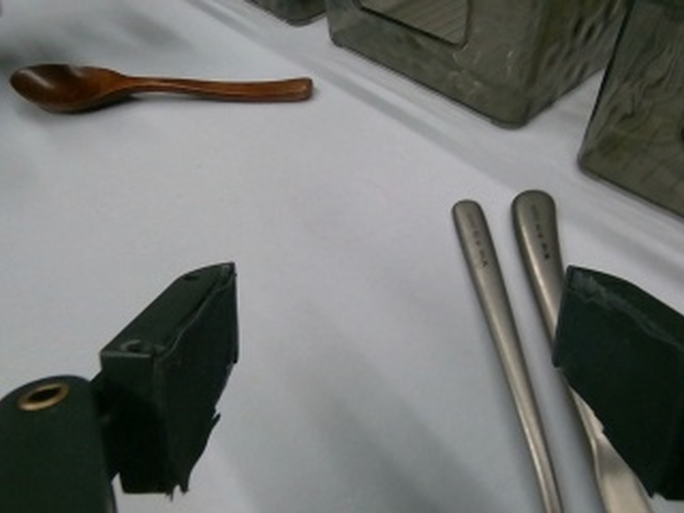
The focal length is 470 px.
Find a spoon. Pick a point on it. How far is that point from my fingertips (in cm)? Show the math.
Where the fingertips would meet: at (386, 283), depth ≈ 11.2 cm
Spoon: at (65, 88), depth ≈ 27.0 cm
Ahead = object depth − fingertip depth = 27.0 − 11.2 = 15.8 cm
Right of the fingertips ≈ -17.6 cm
Down from the fingertips ≈ -10.5 cm
Total distance = √(ahead² + right² + down²) = √(15.8² + (-17.6)² + (-10.5)²) = 25.9 cm
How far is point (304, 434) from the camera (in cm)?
14.6
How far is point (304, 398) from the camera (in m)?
0.15
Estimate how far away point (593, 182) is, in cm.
20.2
